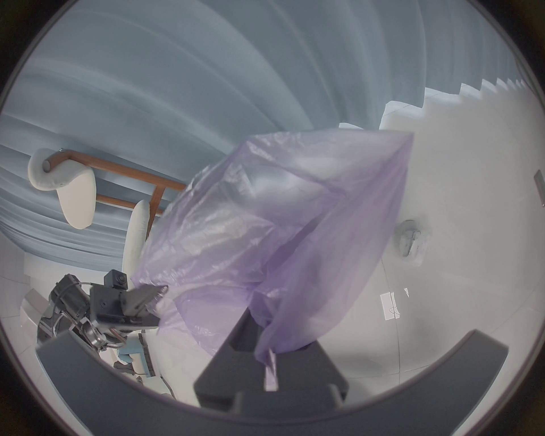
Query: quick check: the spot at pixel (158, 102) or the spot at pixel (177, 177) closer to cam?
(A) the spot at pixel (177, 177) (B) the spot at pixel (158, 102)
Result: B
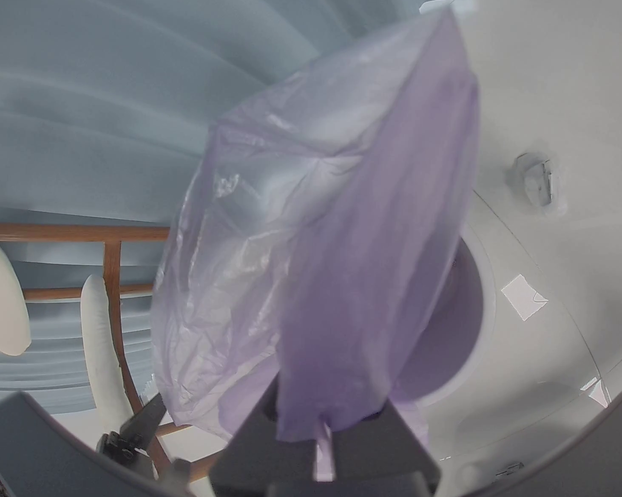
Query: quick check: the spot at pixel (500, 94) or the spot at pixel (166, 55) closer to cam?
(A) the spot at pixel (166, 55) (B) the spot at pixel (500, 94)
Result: A
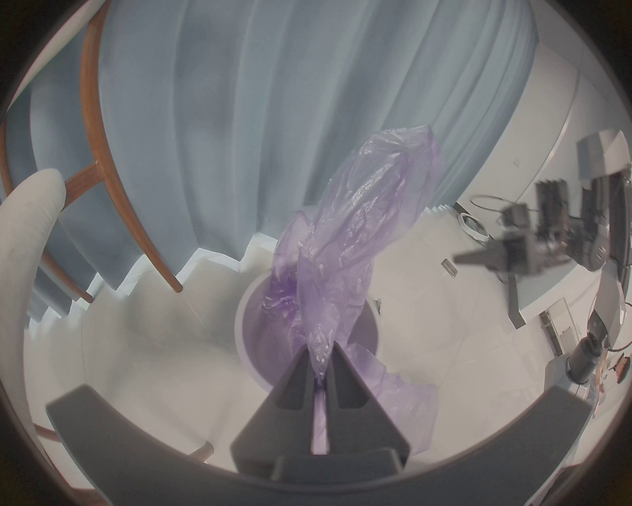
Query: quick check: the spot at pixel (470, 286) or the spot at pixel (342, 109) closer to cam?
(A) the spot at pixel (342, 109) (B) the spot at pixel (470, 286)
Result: A
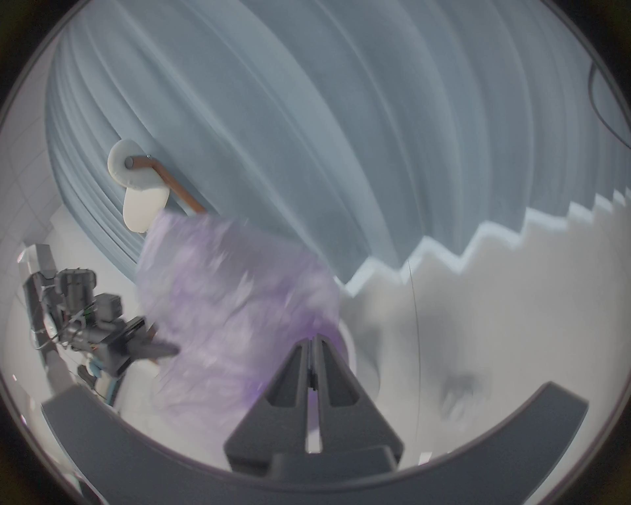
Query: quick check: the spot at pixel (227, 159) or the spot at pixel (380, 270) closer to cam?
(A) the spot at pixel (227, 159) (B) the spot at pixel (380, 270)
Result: A
